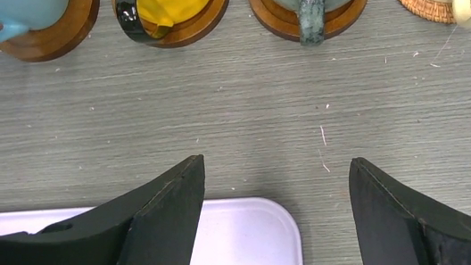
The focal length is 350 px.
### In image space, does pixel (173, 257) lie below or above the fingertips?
below

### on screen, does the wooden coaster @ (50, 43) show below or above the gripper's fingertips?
above

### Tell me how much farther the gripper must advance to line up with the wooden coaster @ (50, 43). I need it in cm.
17.6

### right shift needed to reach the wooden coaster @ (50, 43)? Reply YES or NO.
NO

